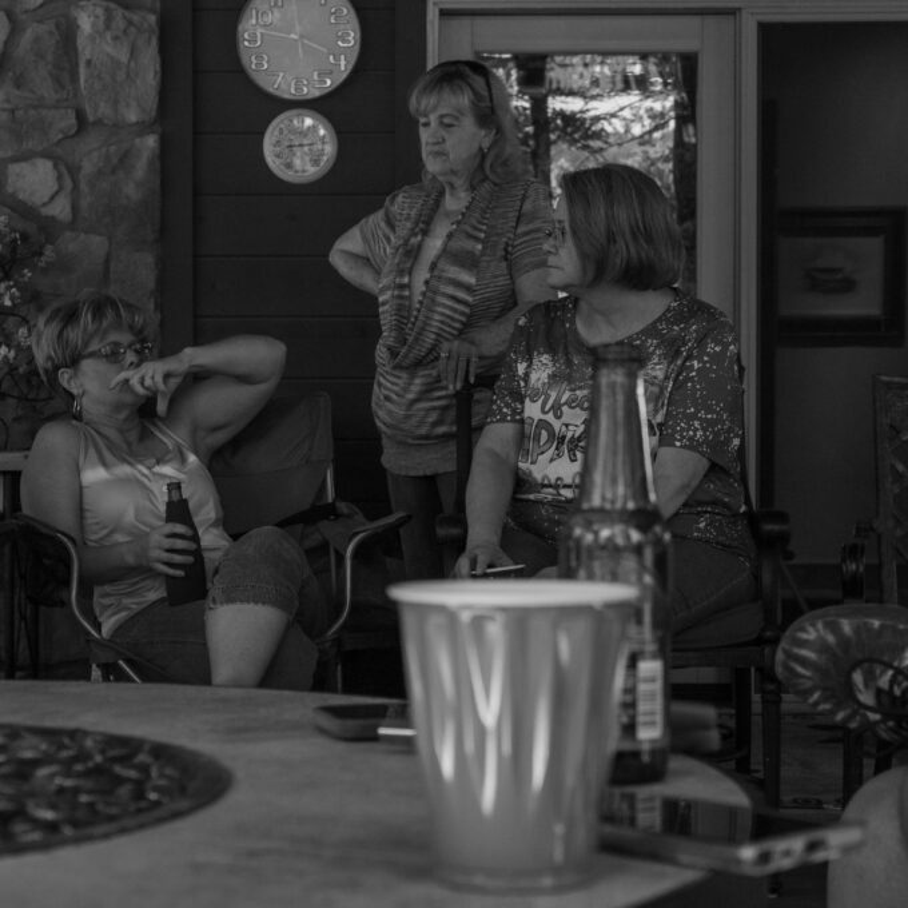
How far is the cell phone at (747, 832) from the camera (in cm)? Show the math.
Opposite edges: (602, 804), (856, 846)
Actual size parallel to the image plane ≈ 14.3 cm
Size in pixels = sqrt((856 - 602)^2 + (846 - 804)^2) = 257 px
Focal length ≈ 1670 px
Depth = focal length * actual size / size in pixels = 1670 * 14.3 / 257 = 92.9 cm
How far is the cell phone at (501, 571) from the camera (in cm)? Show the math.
Opposite edges: (469, 575), (525, 569)
Actual size parallel to the image plane ≈ 8.4 cm
Size in pixels = sqrt((525 - 469)^2 + (575 - 569)^2) = 56 px
Depth = focal length * actual size / size in pixels = 1670 * 8.4 / 56 = 250.5 cm
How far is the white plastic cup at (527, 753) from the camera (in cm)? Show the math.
Opposite edges: (516, 579), (516, 887)
Actual size parallel to the image plane ≈ 15.2 cm
Size in pixels = 887 - 579 = 308 px
Depth = focal length * actual size / size in pixels = 1670 * 15.2 / 308 = 82.4 cm
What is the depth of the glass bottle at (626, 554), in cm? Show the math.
Opposite edges: (617, 343), (615, 783)
Actual size parallel to the image plane ≈ 29.8 cm
Size in pixels = sqrt((617 - 615)^2 + (783 - 343)^2) = 440 px
Depth = focal length * actual size / size in pixels = 1670 * 29.8 / 440 = 113.1 cm
